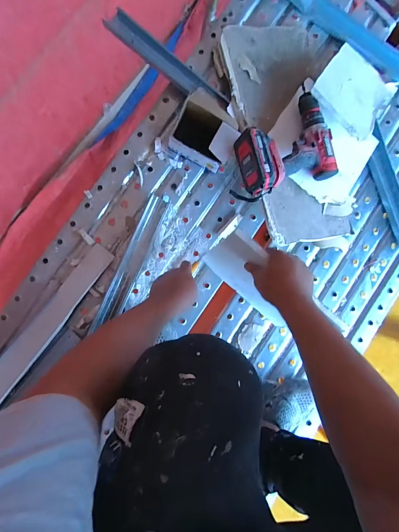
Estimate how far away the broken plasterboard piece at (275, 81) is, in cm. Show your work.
Opposite edges: (221, 55), (333, 55)
Real size ≈ 27.4 cm
Apparent size = 333 − 221 = 112 px
Focal length ≈ 280 px
Depth = focal length × real size ÷ apparent size = 280 × 27.4 ÷ 112 = 68.5 cm
